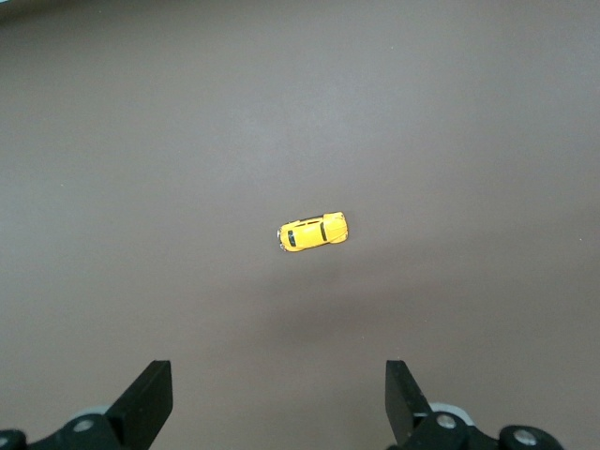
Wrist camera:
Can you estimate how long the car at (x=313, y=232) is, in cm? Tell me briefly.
Measured end to end, the car at (x=313, y=232) is approximately 10.6 cm.
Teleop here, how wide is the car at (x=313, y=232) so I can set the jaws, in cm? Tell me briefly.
The car at (x=313, y=232) measures 4.3 cm across.
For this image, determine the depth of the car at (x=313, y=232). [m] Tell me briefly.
The z-distance from the camera to the car at (x=313, y=232) is 0.550 m.
